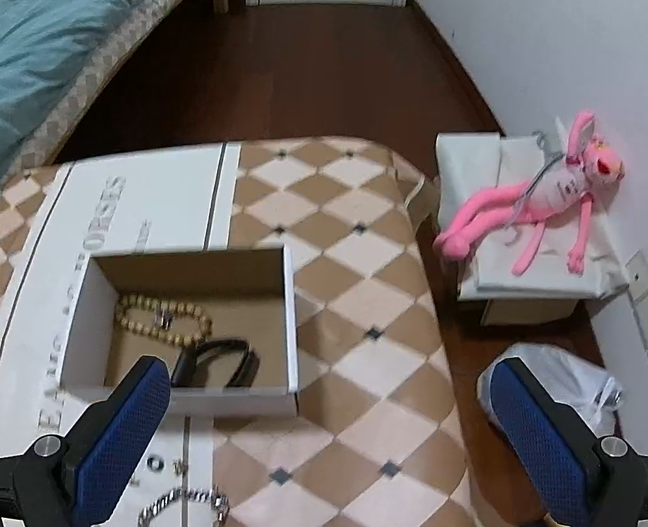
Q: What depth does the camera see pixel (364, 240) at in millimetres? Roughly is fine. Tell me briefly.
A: Roughly 409 millimeters from the viewpoint.
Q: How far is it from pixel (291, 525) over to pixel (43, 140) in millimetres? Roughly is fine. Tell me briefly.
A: 685 millimeters or so.
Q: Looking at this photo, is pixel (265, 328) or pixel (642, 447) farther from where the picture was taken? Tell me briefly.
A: Pixel (642, 447) is the farther one.
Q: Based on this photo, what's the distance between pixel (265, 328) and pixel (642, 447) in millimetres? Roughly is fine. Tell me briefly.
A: I'd say 754 millimeters.
